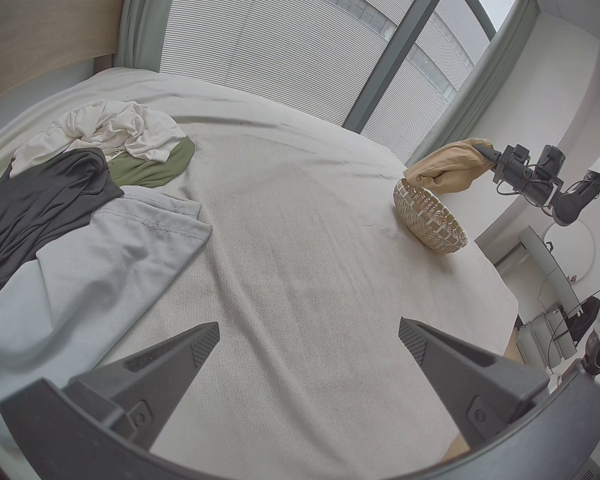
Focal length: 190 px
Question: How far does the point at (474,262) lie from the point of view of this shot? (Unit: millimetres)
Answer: Approx. 610 mm

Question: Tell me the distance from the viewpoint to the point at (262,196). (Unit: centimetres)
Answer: Approx. 34.1 cm

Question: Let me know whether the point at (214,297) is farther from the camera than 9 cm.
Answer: Yes

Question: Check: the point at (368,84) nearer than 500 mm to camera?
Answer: No

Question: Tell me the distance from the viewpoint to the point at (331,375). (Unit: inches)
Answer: Approx. 7.6 in

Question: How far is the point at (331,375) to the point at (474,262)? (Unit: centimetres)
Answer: Approx. 78.9 cm

